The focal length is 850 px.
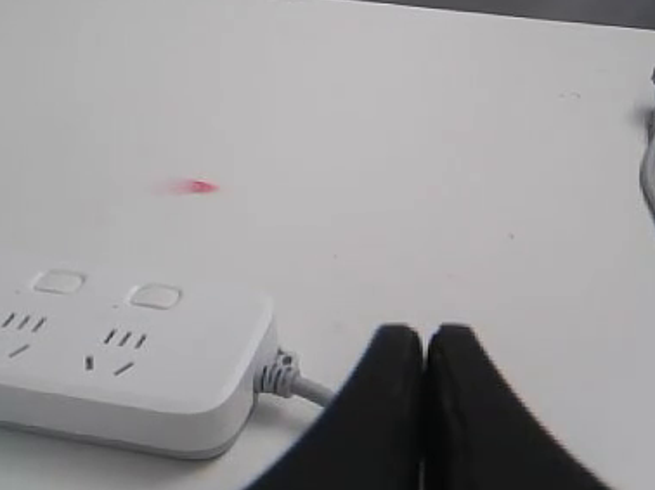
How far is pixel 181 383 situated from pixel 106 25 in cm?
41.2

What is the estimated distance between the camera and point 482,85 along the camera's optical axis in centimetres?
56.2

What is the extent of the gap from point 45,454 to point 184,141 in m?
0.23

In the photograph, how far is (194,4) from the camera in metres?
0.68

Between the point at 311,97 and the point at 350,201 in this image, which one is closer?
the point at 350,201

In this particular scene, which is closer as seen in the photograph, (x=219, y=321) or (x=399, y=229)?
(x=219, y=321)

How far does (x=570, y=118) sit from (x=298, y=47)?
0.674 feet

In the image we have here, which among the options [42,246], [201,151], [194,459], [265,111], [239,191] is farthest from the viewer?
[265,111]

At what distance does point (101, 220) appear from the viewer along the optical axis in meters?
0.45

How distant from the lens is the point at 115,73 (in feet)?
1.91

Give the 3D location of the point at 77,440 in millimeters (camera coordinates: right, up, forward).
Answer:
(-91, -71, 331)

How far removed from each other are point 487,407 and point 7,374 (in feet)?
0.86

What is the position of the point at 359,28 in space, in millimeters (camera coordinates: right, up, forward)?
(24, 164, 639)

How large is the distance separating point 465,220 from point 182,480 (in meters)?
0.20

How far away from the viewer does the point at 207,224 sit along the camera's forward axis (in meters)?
0.45

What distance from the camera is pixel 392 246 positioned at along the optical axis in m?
0.43

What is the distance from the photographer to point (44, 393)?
313 millimetres

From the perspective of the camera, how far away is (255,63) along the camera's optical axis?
0.59 meters

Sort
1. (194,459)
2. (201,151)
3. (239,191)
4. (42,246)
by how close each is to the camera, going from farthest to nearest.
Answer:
(201,151), (239,191), (42,246), (194,459)

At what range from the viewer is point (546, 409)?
34.0cm

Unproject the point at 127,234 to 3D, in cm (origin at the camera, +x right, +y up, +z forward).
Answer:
(-9.9, 0.6, 43.9)

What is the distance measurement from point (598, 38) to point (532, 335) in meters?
0.34

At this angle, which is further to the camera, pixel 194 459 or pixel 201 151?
pixel 201 151
